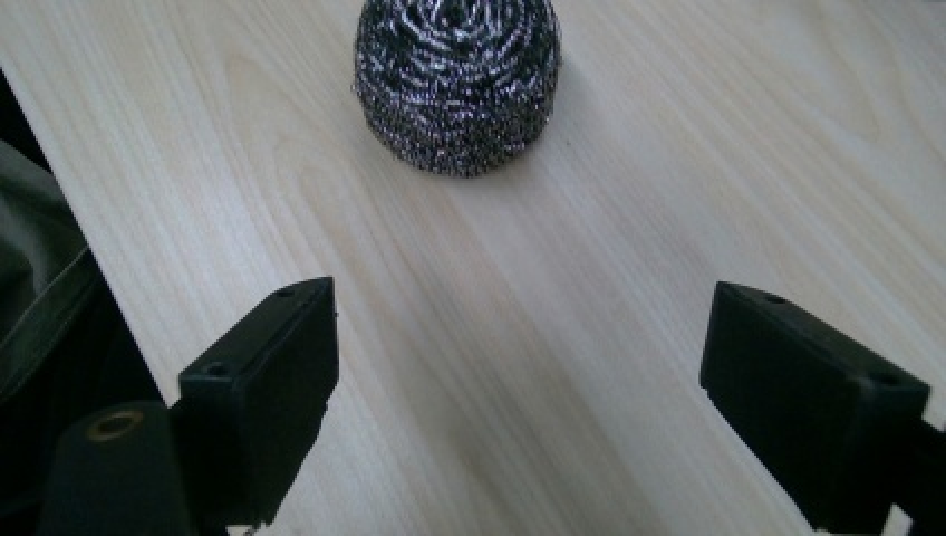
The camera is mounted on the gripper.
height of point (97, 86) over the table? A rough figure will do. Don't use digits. Zero centimetres.
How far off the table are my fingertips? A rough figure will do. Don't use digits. Four centimetres.
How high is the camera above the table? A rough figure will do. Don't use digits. Fifteen centimetres.
